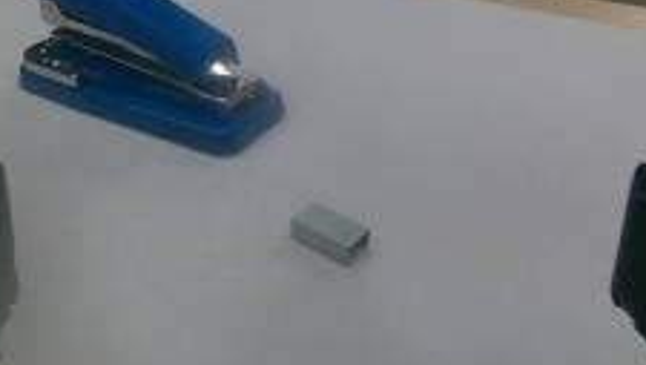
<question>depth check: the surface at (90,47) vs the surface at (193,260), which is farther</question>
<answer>surface at (90,47)</answer>
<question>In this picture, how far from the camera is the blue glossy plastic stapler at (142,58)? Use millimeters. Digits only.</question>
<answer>270</answer>
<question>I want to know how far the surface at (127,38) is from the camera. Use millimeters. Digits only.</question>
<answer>265</answer>
